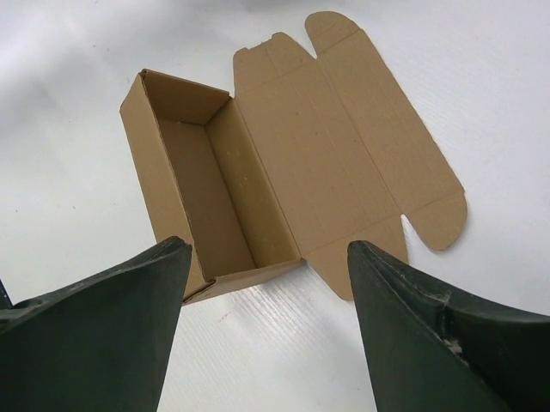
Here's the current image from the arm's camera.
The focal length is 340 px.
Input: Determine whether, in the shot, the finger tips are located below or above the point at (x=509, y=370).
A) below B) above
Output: B)
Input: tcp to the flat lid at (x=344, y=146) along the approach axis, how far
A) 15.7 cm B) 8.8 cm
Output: A)
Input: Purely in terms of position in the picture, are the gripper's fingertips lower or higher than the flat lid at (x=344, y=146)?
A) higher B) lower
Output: B)
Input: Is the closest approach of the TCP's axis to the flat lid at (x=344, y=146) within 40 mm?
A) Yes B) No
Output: B)
